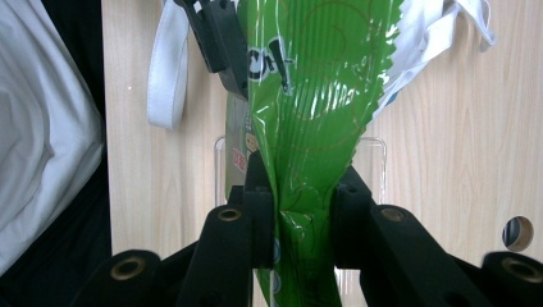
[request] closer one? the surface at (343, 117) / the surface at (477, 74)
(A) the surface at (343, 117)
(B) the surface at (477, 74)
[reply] A
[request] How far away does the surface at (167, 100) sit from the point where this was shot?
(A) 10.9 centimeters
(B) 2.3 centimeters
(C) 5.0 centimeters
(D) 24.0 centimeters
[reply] D
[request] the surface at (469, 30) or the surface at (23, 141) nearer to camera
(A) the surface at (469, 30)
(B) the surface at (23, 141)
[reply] B
